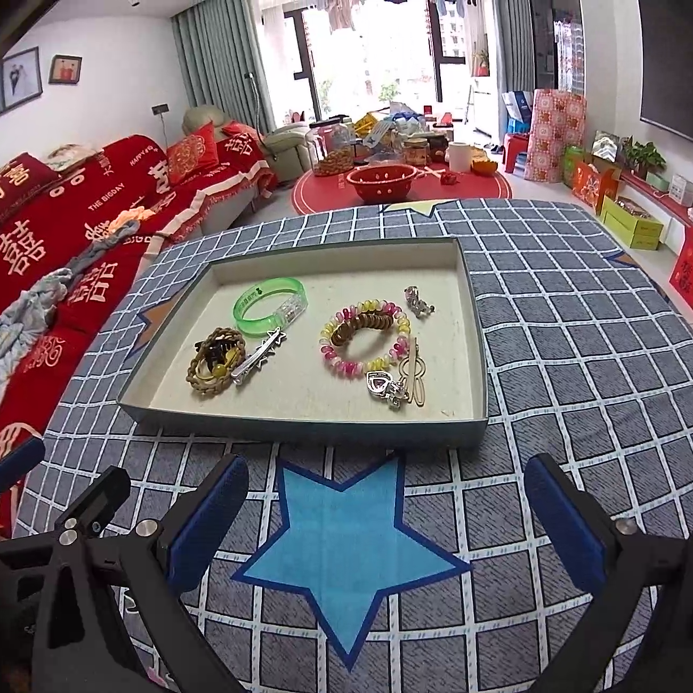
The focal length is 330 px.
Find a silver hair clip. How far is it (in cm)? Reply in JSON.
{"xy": [419, 306], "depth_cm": 27.2}
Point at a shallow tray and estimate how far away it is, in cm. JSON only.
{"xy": [291, 400], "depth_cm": 23.3}
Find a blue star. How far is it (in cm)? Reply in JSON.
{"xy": [345, 549], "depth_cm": 16.2}
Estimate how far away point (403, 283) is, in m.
0.312
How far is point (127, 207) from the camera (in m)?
1.235
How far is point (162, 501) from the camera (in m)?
0.185
